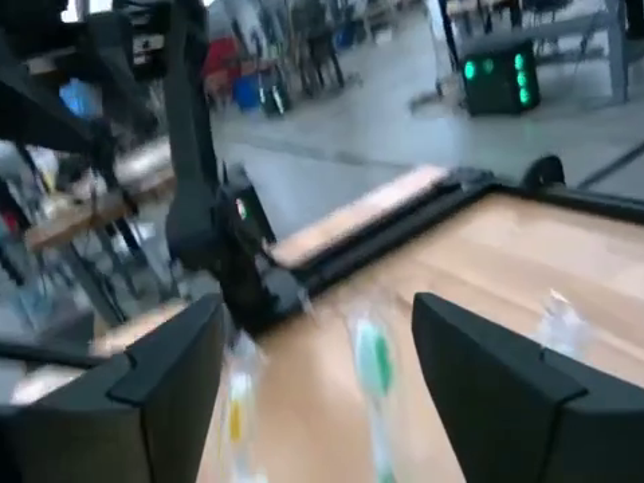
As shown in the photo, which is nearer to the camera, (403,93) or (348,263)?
(348,263)

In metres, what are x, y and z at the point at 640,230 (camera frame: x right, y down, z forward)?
(0.314, -0.011, 0.459)

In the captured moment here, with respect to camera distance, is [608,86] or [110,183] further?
[608,86]

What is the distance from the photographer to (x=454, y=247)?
539 millimetres

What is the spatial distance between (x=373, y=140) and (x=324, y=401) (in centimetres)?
379.2

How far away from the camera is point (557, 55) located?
3.237 m

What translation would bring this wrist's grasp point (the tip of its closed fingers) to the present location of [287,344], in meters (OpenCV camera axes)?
(-0.039, 0.095, 0.372)

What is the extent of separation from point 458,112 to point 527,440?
4.150 meters

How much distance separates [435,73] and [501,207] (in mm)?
4911

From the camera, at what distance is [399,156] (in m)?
3.445

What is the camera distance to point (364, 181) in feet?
10.449

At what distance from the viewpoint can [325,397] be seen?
1.298 ft

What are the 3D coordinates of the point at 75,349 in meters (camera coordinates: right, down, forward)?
(-0.264, 0.116, 0.444)

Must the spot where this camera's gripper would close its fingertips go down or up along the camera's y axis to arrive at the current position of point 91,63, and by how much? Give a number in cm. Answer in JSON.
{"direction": "up", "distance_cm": 12.2}

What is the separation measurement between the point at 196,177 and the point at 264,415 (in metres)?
0.250

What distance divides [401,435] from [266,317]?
21.9 cm

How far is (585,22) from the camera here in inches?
113.06

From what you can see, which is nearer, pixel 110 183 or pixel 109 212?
pixel 109 212

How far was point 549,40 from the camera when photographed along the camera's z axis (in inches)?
123.17

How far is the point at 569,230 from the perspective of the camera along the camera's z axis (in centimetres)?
49.7

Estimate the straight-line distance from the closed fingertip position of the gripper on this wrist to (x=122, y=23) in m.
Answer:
0.238

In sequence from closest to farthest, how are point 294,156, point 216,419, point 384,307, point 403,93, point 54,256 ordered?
point 216,419
point 384,307
point 54,256
point 294,156
point 403,93

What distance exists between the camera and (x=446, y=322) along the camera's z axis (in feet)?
0.300

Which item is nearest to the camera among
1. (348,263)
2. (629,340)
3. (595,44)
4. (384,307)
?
(629,340)

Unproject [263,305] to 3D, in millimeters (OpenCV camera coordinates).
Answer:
(-71, 77, 522)

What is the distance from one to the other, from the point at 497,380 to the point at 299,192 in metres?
3.405

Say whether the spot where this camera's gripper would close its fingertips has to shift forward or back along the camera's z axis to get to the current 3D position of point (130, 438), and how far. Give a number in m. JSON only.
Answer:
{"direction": "back", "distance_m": 0.057}
